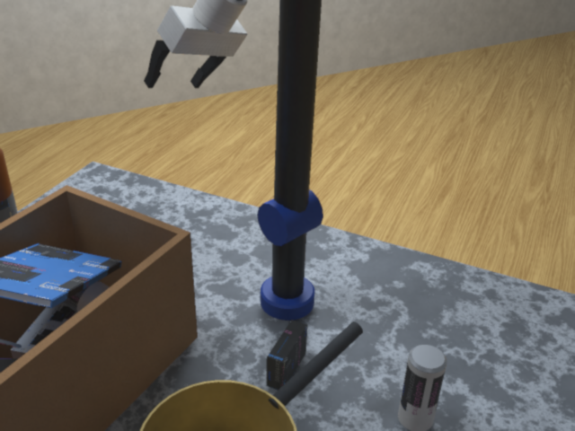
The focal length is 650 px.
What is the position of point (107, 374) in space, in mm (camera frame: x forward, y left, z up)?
(917, 253, -224)

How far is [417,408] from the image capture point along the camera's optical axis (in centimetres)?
93.3

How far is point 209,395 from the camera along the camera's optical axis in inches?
35.36

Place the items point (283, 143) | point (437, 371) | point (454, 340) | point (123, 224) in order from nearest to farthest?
point (437, 371) → point (283, 143) → point (123, 224) → point (454, 340)

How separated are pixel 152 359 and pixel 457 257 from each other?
5.261 feet

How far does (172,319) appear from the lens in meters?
1.025

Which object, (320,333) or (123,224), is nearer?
(123,224)

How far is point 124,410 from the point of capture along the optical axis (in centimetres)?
98.4

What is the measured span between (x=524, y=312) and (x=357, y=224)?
1361 mm

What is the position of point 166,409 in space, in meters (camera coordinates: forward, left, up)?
(0.866, 0.160, -0.257)

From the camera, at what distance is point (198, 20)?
43.31 inches

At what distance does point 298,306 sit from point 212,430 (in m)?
0.284

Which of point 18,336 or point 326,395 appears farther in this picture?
point 18,336

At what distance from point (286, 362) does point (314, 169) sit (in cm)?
194.8

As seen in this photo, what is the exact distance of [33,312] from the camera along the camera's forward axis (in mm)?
1104

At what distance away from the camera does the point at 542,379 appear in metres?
1.059

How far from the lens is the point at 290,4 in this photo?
86.8 cm

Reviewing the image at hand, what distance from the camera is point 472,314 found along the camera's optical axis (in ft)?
3.887

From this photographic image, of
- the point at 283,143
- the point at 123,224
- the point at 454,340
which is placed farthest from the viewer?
the point at 454,340

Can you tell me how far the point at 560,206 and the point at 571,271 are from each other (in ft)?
1.452

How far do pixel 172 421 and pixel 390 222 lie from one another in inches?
70.17

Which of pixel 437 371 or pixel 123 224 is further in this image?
pixel 123 224

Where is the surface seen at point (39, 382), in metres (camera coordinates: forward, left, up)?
(0.797, 0.302, -0.203)
